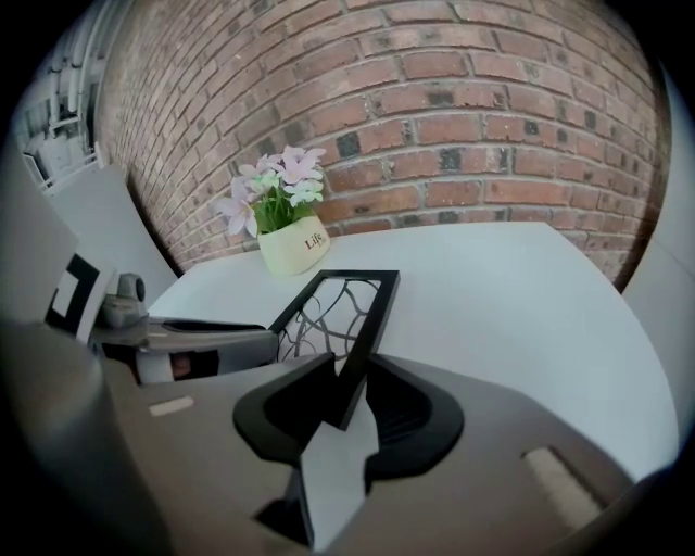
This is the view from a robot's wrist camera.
<question>Quick one: depth of the spot at (238, 278)? Roughly is fine.</question>
<answer>13 in</answer>
<question>Quick one: depth of the spot at (409, 294)? Roughly is fine.</question>
<answer>7 in</answer>
<question>Quick one: depth of the spot at (366, 180)? Roughly is fine.</question>
<answer>11 in</answer>
<question>Quick one: depth of the spot at (370, 245)? Roughly is fine.</question>
<answer>11 in</answer>
<question>Quick one: depth of the spot at (266, 319)? Roughly is fine.</question>
<answer>8 in</answer>
<question>Quick one: depth of the spot at (253, 242)? Roughly is fine.</question>
<answer>18 in</answer>
